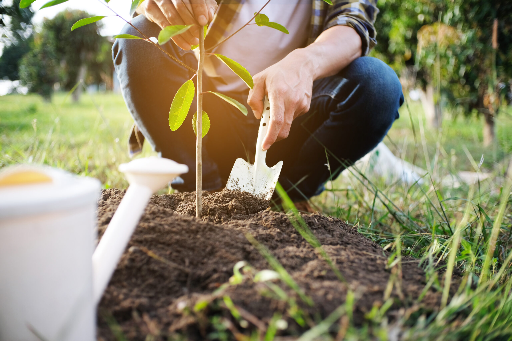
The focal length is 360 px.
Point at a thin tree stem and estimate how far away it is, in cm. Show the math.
Location: (198, 131)
Edge pixels: (197, 217), (201, 26)
Span in pixels = sqrt((201 - 197)**2 + (217 - 26)**2) = 191 px
Actual span ~ 30.9 cm
Distance = focal length * actual span / span in pixels = 360 * 30.9 / 191 = 58.2 cm
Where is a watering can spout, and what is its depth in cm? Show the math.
Location: (130, 214)
Edge pixels: (94, 301), (160, 157)
Span in pixels = sqrt((160 - 94)**2 + (301 - 157)**2) = 158 px
Actual span ~ 19.2 cm
Distance = focal length * actual span / span in pixels = 360 * 19.2 / 158 = 43.7 cm
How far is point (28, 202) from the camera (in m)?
0.334
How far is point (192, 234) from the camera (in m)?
0.527
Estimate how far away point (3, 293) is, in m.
0.358
